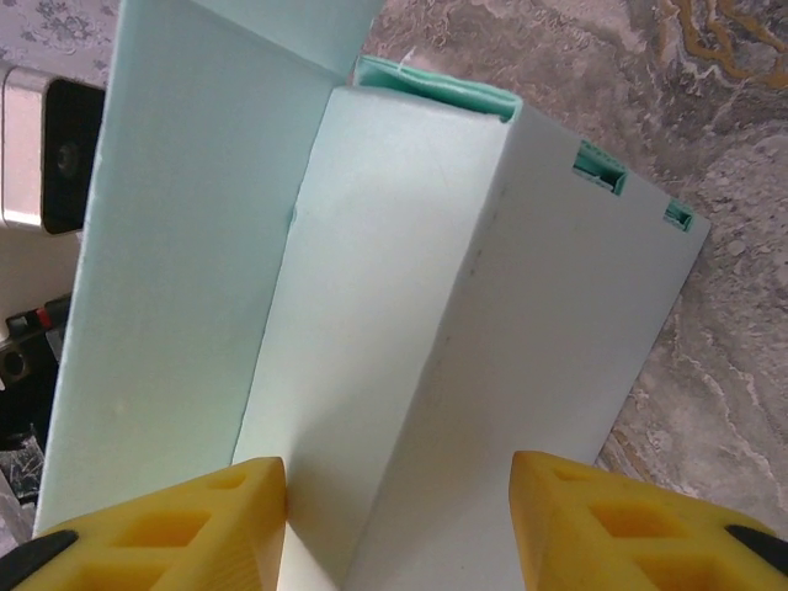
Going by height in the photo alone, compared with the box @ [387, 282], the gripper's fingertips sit lower.
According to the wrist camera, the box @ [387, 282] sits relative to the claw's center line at 1.6 inches up.
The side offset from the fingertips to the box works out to 0.1 inches to the left.
